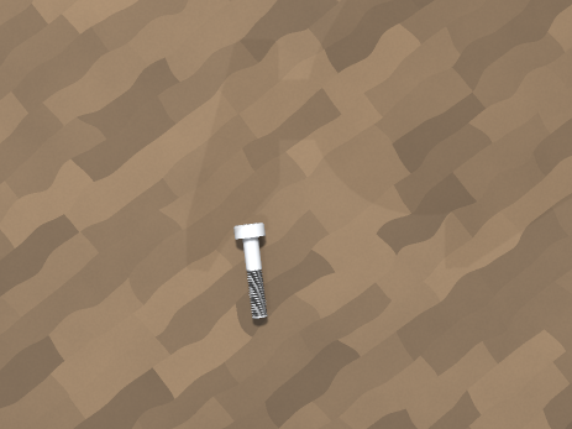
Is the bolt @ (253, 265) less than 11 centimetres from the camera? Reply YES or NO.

NO

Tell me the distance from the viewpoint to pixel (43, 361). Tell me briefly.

23.5 centimetres from the camera.

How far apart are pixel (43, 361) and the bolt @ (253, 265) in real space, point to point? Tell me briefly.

I'd say 7.3 centimetres.

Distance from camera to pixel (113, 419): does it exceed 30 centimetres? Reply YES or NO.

NO

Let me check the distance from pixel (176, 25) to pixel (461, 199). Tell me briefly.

Just about 10.6 centimetres.

